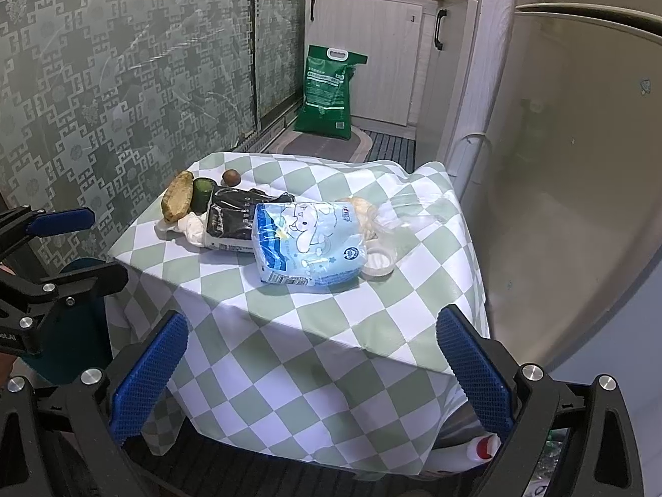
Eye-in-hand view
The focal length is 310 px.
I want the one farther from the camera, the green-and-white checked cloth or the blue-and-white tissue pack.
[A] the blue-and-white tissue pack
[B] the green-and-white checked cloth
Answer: A
